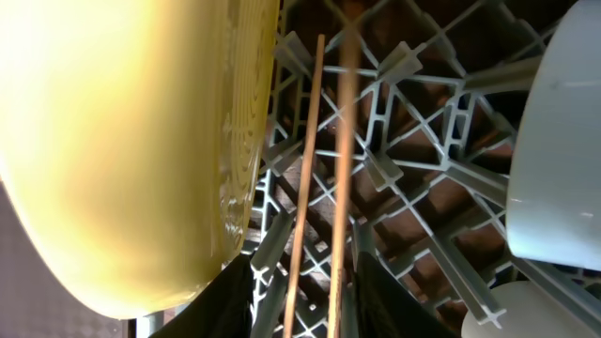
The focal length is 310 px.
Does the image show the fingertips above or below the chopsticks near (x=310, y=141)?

Below.

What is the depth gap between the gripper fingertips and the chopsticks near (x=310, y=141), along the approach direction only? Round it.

12 cm forward.

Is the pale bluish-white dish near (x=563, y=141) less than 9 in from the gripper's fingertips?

Yes

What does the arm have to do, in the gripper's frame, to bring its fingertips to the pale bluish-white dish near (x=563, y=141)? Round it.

9 cm right / 4 cm up / 3 cm forward.

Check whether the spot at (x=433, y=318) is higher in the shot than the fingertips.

No.

